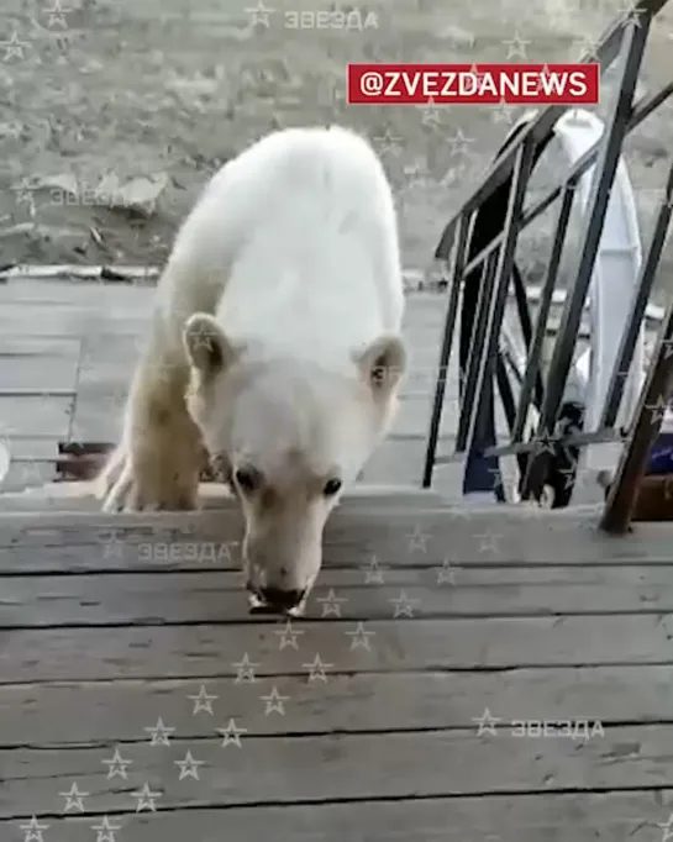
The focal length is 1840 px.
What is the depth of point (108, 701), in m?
2.624
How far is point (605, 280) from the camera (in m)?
3.710
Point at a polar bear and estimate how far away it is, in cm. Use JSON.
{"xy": [273, 350], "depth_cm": 294.8}
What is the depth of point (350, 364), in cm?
296.3
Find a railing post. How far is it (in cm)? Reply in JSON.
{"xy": [585, 251], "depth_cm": 309.6}
